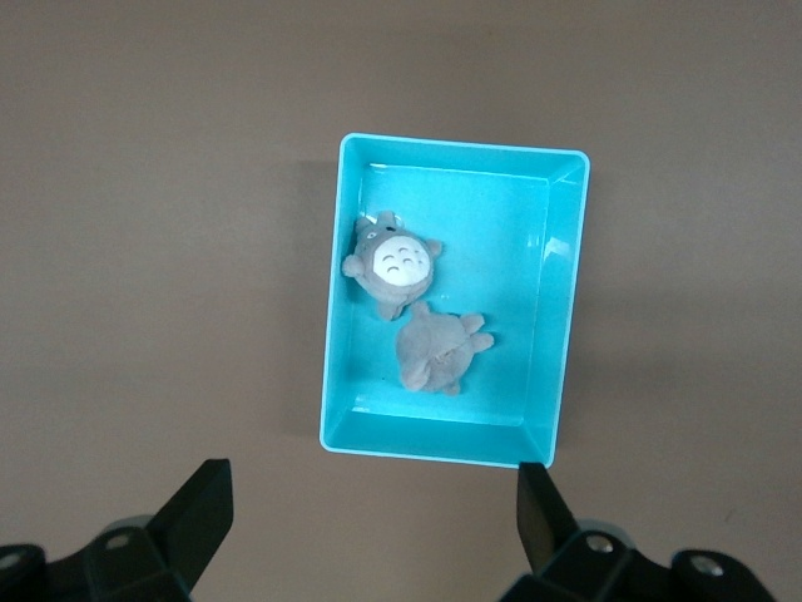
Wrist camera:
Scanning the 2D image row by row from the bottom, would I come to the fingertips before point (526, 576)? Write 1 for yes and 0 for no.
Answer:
0
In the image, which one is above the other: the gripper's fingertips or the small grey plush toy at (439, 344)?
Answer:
the small grey plush toy at (439, 344)
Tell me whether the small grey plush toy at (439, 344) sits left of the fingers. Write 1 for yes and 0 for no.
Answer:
0
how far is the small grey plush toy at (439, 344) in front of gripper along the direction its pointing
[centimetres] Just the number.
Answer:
35.8
